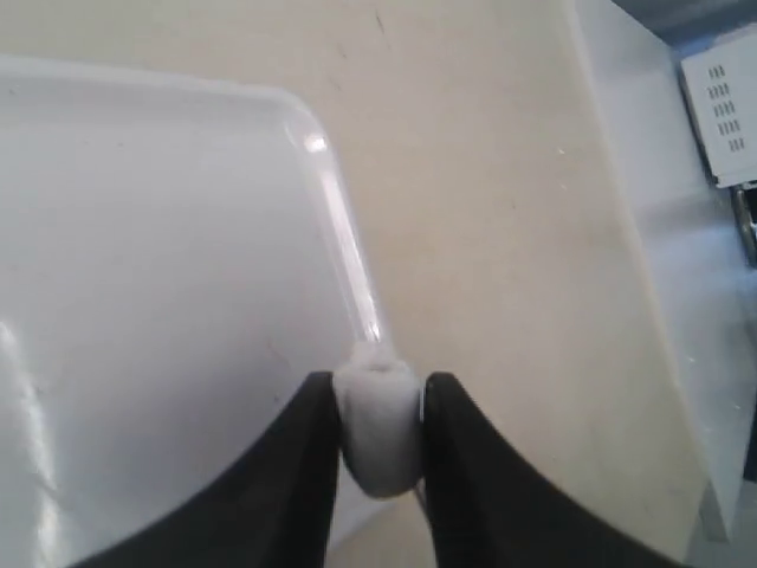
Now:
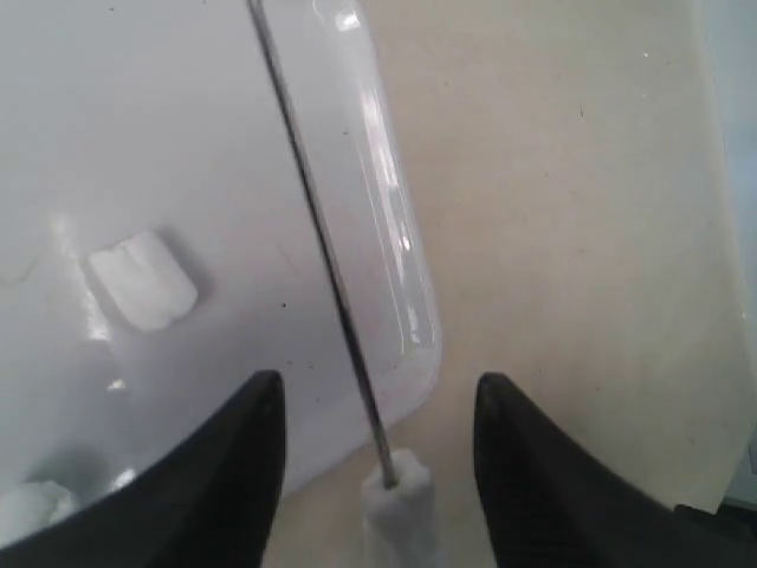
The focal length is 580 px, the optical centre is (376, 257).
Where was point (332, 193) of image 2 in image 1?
[311, 291]
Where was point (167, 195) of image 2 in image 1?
[172, 303]
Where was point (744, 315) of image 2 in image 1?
[676, 379]
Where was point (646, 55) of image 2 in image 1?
[562, 152]
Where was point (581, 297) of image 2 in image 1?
[531, 371]
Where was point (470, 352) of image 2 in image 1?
hidden
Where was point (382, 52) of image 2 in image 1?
[344, 166]
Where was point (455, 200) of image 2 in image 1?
[415, 290]
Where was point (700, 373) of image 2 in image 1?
[644, 436]
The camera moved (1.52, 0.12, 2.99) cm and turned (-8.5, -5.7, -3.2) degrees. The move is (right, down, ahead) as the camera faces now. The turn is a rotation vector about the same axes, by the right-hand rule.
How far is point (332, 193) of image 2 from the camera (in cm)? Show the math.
Same point in image 1: (311, 291)
Lens distortion: small
Corrected for the turn = (311, 291) rotated by (8.5, 5.7, 3.2) degrees = (370, 203)
Disparity in x = 370 - 332 = 38 px
Pixels from centre = 370 - 376 = -6 px
Depth = (focal length × move right - pixels from centre × move ahead) / disparity = (580 × 1.52 - (-6) × 2.99) / 38 = (881.6 - (-17.94)) / 38 = 899.54 / 38 = 23.7 cm
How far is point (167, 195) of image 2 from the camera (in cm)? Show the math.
Same point in image 1: (172, 303)
Lens distortion: small
Corrected for the turn = (172, 303) rotated by (8.5, 5.7, 3.2) degrees = (235, 207)
Disparity in x = 235 - 167 = 68 px
Pixels from centre = 235 - 376 = -141 px
Depth = (focal length × move right - pixels from centre × move ahead) / disparity = (580 × 1.52 - (-141) × 2.99) / 68 = (881.6 - (-421.59)) / 68 = 1303.19 / 68 = 19.2 cm
